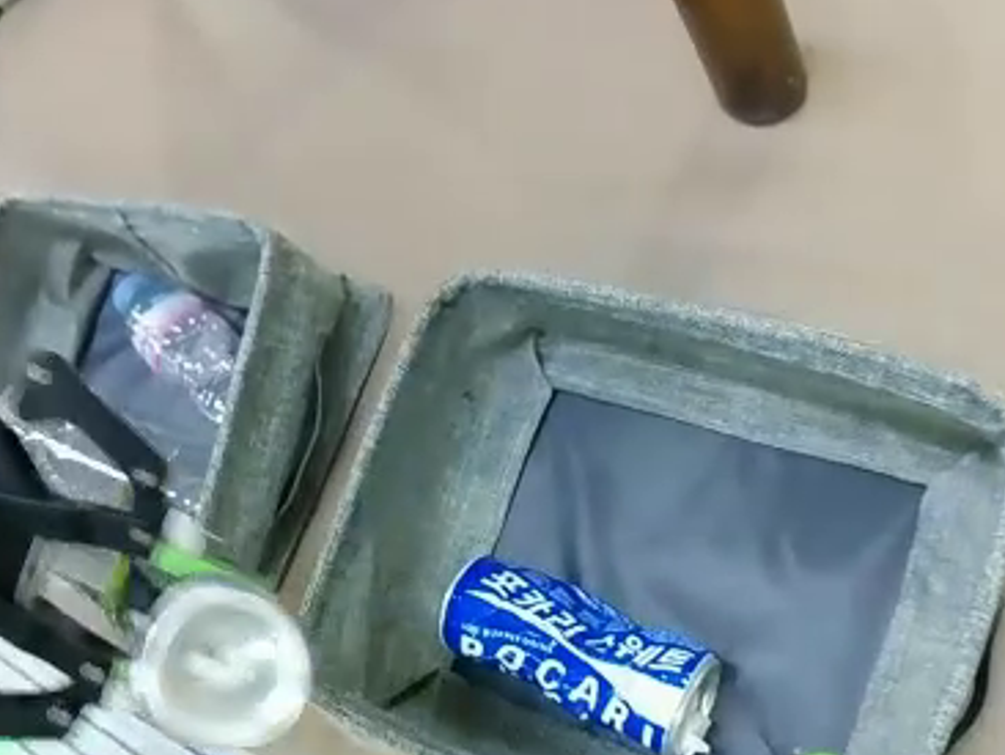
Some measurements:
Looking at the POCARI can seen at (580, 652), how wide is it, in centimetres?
My estimate is 5.1 cm.
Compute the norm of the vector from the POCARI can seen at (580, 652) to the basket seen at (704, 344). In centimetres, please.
Straight line: 14.8 cm.
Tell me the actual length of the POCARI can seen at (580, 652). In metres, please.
0.136 m end to end.
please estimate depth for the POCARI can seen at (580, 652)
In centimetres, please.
That's 43.9 cm.
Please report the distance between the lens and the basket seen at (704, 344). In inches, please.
Maybe 17.1 in.
